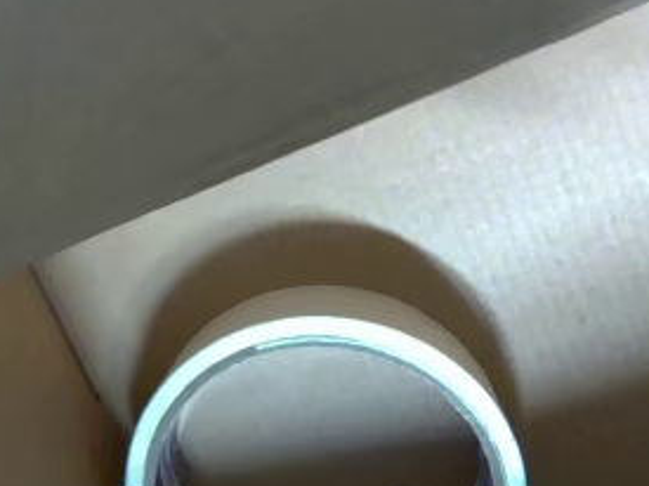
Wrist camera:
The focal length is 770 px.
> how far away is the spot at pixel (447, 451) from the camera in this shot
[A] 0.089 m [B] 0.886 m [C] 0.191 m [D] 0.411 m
C
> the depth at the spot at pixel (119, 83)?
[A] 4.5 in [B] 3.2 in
B
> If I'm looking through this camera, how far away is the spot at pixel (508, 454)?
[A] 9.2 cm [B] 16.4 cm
B
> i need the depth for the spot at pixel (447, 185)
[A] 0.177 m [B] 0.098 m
A
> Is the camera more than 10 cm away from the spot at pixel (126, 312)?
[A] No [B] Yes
B
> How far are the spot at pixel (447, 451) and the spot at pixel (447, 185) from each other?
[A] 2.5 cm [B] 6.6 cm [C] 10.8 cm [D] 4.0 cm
B
